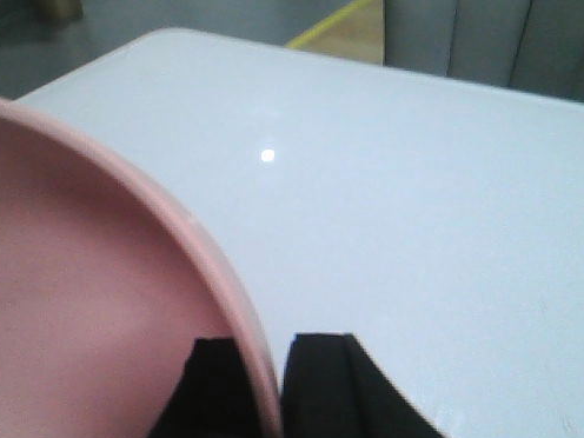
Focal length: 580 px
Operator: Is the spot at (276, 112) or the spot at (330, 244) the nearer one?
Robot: It looks like the spot at (330, 244) is nearer.
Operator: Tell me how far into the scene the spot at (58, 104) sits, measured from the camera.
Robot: It's 68.6 cm away.
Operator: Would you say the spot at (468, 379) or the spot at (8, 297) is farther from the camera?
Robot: That's the spot at (468, 379).
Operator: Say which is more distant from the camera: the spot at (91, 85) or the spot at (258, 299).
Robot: the spot at (91, 85)
